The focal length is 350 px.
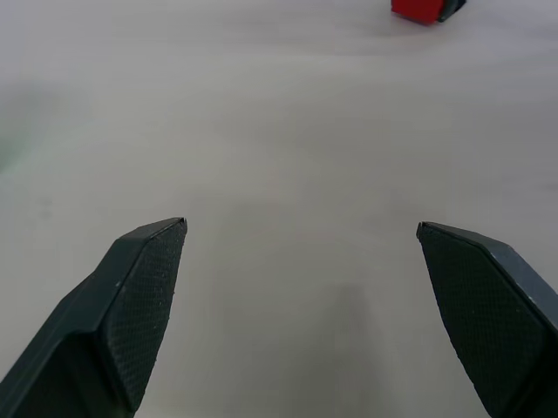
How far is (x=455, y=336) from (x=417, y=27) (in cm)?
21.0

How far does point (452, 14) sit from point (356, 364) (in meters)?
0.241

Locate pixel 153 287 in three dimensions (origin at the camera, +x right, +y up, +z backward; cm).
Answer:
(-2.8, -1.7, -7.6)

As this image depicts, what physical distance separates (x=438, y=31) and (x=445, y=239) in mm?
188

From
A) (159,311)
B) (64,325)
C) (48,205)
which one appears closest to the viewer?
(64,325)

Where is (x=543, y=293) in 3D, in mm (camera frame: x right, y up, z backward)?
(48, -15, -61)

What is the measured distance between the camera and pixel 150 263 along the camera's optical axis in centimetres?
7.4

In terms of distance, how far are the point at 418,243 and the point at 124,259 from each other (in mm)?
78

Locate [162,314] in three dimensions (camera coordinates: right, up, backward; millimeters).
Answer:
(-27, -24, -79)

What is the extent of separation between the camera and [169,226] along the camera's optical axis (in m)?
0.086

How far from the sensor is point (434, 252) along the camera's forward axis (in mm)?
90

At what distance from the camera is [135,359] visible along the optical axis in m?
0.066

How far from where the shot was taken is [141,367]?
0.068m

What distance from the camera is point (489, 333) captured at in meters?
0.068

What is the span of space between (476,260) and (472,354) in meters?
0.020

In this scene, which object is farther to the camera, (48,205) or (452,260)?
(48,205)

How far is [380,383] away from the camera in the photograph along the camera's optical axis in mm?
76

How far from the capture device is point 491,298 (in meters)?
0.068

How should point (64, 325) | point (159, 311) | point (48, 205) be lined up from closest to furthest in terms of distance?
point (64, 325) → point (159, 311) → point (48, 205)

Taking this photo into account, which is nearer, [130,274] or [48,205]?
[130,274]

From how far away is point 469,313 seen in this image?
74mm

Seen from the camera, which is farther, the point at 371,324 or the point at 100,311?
the point at 371,324
